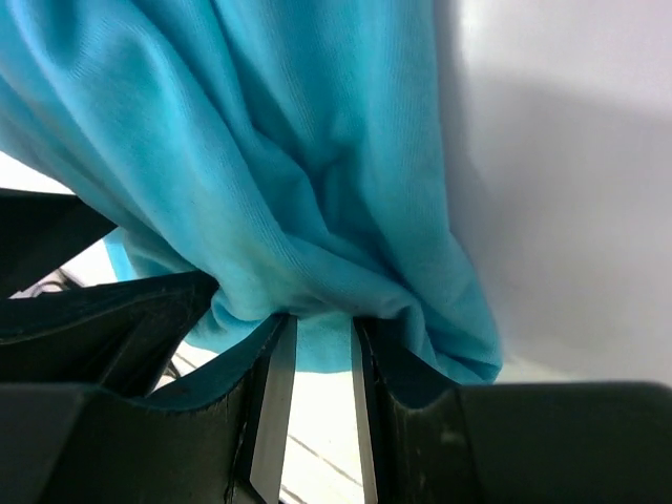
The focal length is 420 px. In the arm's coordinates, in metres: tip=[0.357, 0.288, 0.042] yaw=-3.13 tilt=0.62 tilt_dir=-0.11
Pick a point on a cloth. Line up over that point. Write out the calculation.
Cloth: at (316, 158)
Spot straight below the gripper: (323, 308)
Offset right in the picture ≈ -0.006 m
Offset up in the picture ≈ 0.056 m
Picture right, in the arm's axes = (cos(yaw), sin(yaw)) = (cos(-3.13), sin(-3.13)) = (-1.000, -0.012)
Picture up, in the arm's axes = (-sin(yaw), cos(yaw)) = (0.012, -1.000)
Move = offset right × picture right + offset up × picture up = -0.006 × (-1.000, -0.012) + 0.056 × (0.012, -1.000) = (0.007, -0.056) m
Target = tip + move = (0.357, 0.288) + (0.007, -0.056) = (0.364, 0.232) m
Distance to move = √(0.007² + (-0.056)²) = 0.056 m
Already lined up (within 0.02 m)? 0.056 ≥ 0.02, so no
